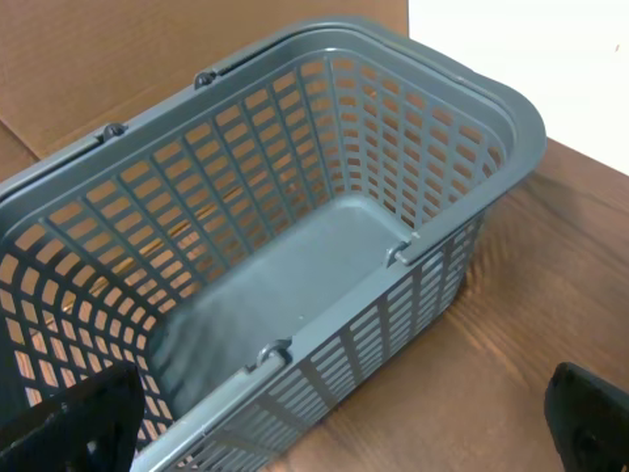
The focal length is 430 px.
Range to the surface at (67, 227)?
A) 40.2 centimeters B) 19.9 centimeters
A
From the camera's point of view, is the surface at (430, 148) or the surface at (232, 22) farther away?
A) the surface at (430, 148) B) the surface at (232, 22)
B
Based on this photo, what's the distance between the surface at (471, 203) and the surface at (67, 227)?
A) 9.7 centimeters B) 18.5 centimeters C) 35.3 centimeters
C
